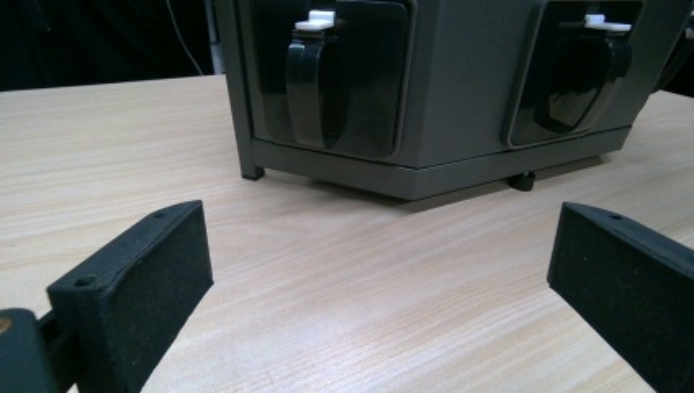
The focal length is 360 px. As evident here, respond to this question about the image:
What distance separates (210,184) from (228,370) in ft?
0.320

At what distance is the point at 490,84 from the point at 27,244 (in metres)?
0.175

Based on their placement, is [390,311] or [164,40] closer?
[390,311]

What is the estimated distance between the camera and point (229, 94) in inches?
5.83

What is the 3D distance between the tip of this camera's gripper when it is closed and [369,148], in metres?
0.030

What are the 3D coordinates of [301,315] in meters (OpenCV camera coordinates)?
(-0.013, 0.034, 0.103)

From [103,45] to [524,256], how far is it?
7.443ft

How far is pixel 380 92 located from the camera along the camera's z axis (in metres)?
0.117

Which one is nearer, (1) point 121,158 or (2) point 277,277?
(2) point 277,277

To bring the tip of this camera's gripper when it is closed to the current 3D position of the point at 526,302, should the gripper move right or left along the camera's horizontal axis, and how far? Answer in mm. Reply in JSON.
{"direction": "right", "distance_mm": 46}

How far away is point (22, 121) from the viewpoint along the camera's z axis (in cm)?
22.3

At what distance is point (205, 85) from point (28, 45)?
123.1 cm

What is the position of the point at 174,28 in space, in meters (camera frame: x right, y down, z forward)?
(-0.918, -0.898, 1.881)

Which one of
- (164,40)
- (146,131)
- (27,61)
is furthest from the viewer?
(164,40)

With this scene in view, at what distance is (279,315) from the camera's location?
0.102m

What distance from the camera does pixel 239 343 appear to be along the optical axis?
9.4 cm

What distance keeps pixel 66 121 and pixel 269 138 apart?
16.7 centimetres

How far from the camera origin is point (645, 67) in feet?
0.544

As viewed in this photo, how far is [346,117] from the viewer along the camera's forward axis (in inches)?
4.99

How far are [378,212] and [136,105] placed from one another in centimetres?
21.2

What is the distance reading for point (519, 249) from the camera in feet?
0.428

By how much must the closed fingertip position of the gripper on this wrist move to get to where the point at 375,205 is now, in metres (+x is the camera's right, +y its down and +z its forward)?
(0.003, -0.004, 0.040)

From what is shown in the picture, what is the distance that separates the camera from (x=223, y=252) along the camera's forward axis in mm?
124

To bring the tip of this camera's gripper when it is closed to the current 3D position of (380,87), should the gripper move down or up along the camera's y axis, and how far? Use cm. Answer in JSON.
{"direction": "up", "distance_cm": 4.3}

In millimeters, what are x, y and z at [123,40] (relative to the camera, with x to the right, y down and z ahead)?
(-1160, -817, 1834)

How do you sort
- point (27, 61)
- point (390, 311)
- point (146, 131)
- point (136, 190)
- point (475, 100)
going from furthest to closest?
point (27, 61)
point (146, 131)
point (136, 190)
point (475, 100)
point (390, 311)
